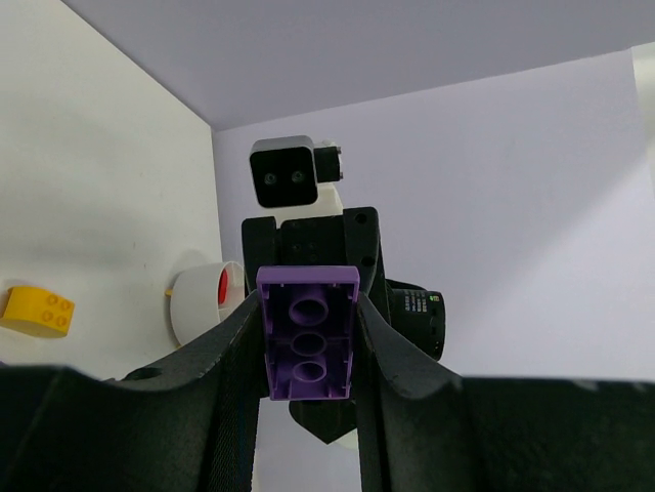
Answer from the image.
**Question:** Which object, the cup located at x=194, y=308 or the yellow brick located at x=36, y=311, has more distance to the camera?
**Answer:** The cup sits farther back.

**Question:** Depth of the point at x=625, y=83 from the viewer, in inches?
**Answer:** I'd say 30.5 inches.

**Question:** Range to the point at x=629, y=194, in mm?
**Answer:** Roughly 761 millimeters.

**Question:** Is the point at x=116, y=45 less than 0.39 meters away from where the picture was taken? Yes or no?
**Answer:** no

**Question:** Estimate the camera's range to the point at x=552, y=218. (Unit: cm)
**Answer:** The point at x=552, y=218 sits about 78.2 centimeters away.

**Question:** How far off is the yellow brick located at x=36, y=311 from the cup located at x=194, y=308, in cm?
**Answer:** They're about 24.8 centimeters apart.

